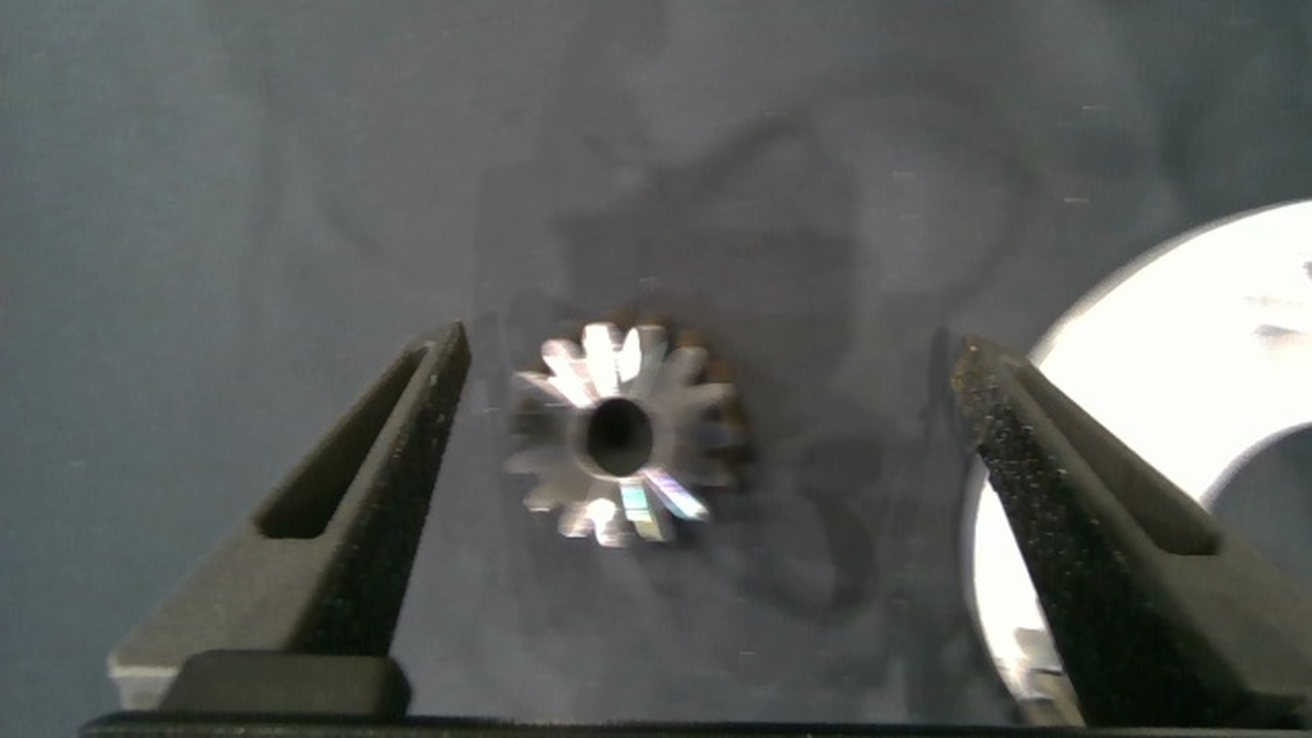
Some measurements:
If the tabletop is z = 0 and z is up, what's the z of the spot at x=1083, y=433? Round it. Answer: 5 cm
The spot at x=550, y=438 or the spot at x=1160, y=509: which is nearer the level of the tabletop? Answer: the spot at x=550, y=438
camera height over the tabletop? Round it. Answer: 14 cm
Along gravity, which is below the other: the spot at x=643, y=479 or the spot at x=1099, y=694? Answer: the spot at x=643, y=479
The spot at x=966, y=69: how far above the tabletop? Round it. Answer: 0 cm
